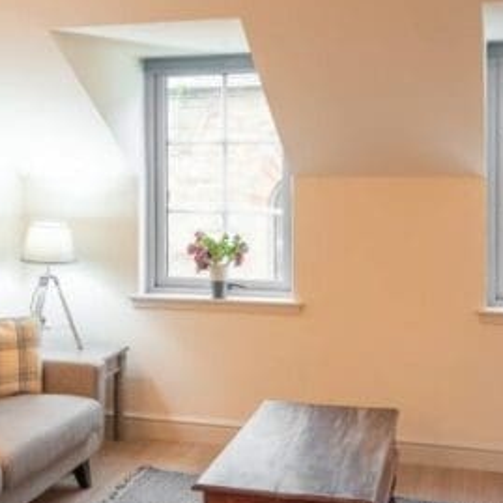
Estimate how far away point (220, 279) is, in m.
4.586
